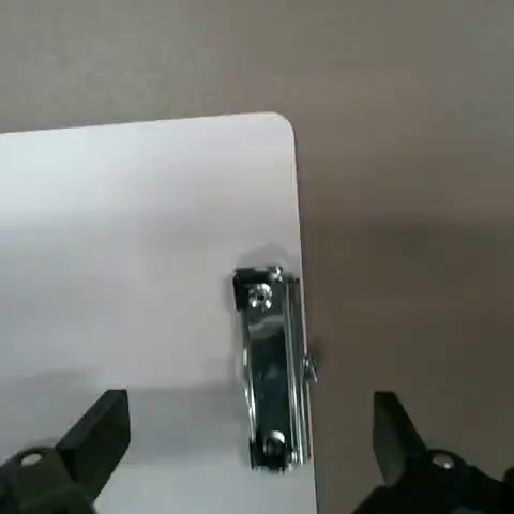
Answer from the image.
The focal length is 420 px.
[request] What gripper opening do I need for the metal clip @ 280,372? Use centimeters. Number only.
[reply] 3.1
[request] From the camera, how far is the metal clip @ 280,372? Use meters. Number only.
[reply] 0.181
